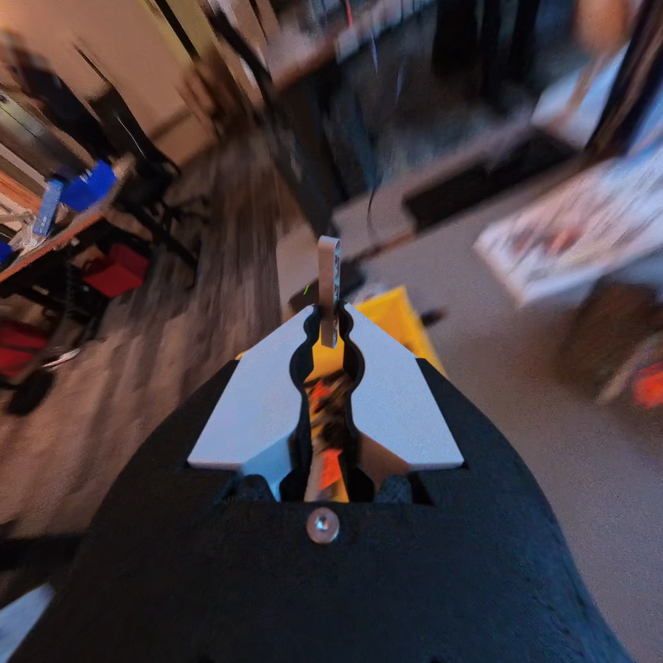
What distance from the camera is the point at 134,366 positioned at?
1873 mm

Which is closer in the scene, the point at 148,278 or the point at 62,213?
the point at 62,213

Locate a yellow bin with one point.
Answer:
(398, 319)

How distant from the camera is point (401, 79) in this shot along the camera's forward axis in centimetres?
235.0

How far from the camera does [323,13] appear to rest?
4.138ft

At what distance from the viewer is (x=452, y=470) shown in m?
0.063

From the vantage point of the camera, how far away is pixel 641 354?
0.241m

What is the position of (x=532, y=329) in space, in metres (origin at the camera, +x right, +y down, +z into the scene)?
(0.231, -0.003, 0.320)

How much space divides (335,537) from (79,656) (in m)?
0.037

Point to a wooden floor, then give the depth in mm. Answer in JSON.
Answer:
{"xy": [222, 251], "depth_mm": 2189}

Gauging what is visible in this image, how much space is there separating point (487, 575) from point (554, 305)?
37.2 cm

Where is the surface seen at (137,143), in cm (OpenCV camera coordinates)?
(-147.2, -142.8, 211.6)

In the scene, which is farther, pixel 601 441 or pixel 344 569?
pixel 601 441

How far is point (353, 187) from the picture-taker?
159.1 cm

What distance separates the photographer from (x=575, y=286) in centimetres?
32.4

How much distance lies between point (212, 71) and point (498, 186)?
13.894 ft

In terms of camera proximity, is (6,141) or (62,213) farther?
(6,141)

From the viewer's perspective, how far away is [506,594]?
42mm

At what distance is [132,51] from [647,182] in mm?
6077
